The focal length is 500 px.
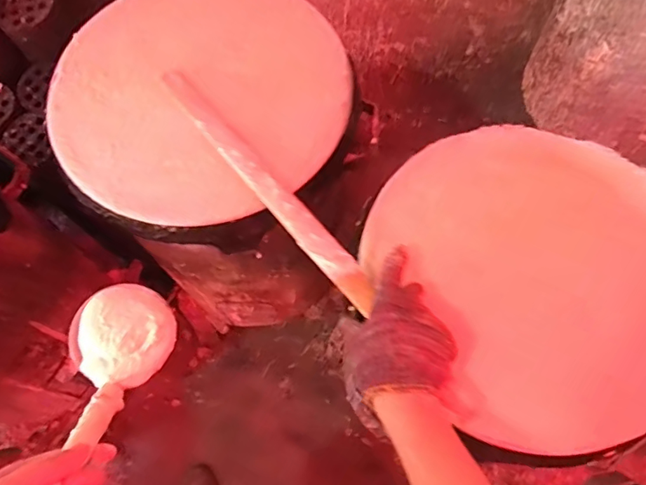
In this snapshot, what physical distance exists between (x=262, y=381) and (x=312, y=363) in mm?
139

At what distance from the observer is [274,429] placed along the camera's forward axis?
49.54 inches

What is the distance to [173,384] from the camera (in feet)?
4.180

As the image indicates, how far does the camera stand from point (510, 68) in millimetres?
1274

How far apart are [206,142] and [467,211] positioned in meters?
0.311

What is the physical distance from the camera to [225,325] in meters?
1.001

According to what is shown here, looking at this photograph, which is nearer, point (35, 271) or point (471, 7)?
point (35, 271)

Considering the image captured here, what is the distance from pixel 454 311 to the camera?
0.534 metres

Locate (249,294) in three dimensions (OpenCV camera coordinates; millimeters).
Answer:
(-121, 89, 826)

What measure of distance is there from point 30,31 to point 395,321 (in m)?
0.765

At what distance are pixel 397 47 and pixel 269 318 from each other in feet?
2.427

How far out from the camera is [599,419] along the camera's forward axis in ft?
1.636

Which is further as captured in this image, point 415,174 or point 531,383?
point 415,174

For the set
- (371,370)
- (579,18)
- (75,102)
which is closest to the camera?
(371,370)

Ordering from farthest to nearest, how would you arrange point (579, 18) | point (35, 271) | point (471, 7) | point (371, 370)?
point (471, 7), point (579, 18), point (35, 271), point (371, 370)

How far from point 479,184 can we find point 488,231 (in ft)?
0.195

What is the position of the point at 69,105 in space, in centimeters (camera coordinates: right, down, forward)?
(-31.5, -16.7, 64.5)

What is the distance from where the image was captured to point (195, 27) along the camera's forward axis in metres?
0.689

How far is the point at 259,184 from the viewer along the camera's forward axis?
0.571 m

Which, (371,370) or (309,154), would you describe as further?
(309,154)

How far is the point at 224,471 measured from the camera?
123.8 cm

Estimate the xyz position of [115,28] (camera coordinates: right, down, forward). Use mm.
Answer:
(-275, -279, 695)

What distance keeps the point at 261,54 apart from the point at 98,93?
0.695ft
